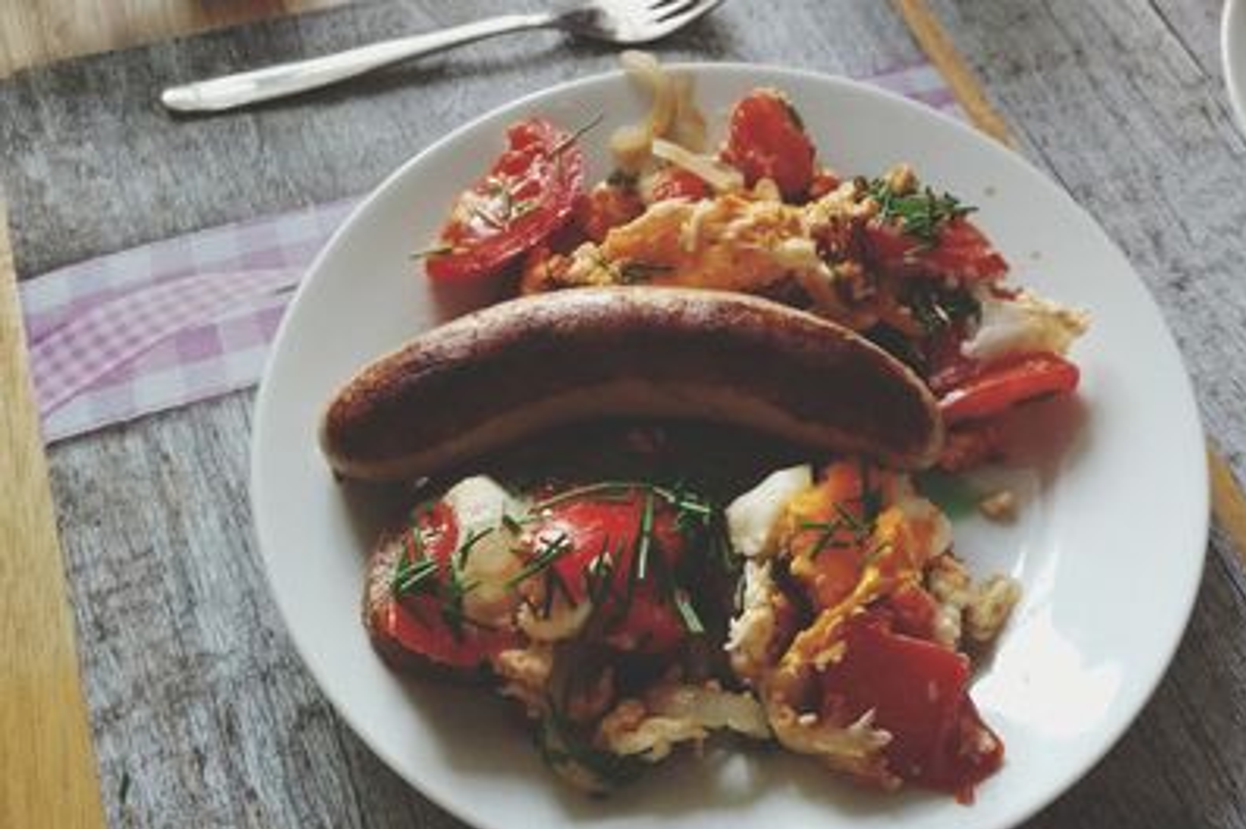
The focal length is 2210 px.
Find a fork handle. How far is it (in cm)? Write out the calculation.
Pixel: (334, 67)
Edge pixels: (164, 105), (557, 17)
Span in pixels = √((557 − 164)² + (105 − 17)²) = 403 px
True span ≈ 12.4 cm
Distance = focal length × true span ÷ span in pixels = 2210 × 12.4 ÷ 403 = 68.0 cm
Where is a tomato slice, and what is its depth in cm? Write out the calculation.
Pixel: (911, 704)
Edge pixels: (845, 626), (983, 777)
Span in pixels = √((983 − 845)² + (777 − 626)²) = 205 px
True span ≈ 4.9 cm
Distance = focal length × true span ÷ span in pixels = 2210 × 4.9 ÷ 205 = 52.8 cm
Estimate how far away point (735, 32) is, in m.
0.724
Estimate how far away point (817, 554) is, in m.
0.531
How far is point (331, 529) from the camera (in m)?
0.553
